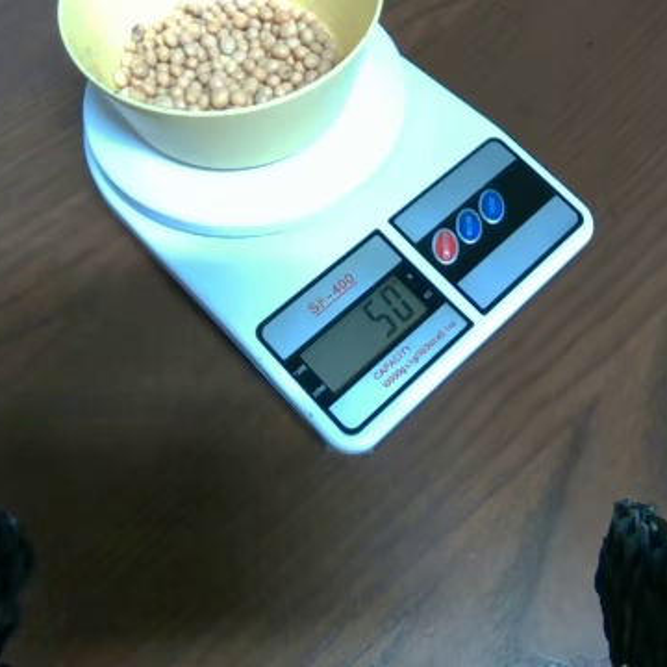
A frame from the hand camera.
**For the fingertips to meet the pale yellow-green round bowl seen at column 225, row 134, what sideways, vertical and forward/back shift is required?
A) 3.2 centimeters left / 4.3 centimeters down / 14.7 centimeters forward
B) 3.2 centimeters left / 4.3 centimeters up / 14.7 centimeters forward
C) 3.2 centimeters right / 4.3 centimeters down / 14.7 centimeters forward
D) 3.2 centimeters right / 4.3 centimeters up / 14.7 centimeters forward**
B

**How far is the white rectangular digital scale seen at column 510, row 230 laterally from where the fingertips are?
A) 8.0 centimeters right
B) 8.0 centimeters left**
A

